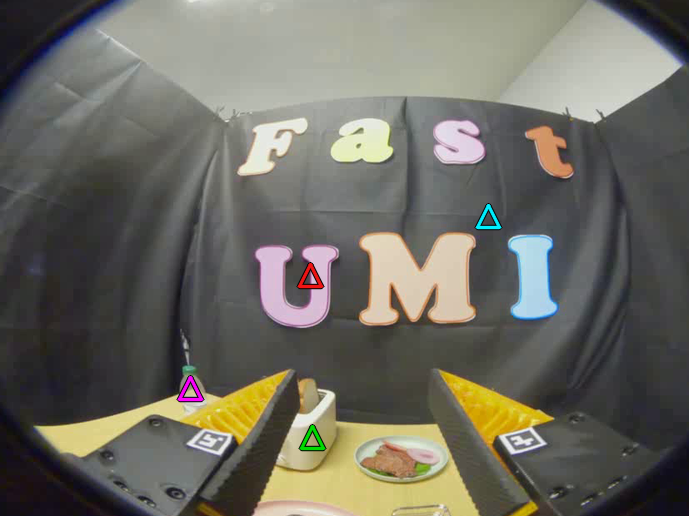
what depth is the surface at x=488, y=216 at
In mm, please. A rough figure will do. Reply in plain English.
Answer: 739 millimetres or so.
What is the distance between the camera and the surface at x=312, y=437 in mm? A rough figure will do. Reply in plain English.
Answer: About 395 millimetres.
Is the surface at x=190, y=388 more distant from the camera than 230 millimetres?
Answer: yep
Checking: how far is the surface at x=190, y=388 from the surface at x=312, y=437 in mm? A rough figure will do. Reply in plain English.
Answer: Roughly 289 millimetres in a straight line.
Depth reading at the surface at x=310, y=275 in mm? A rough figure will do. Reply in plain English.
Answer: Close to 832 millimetres.
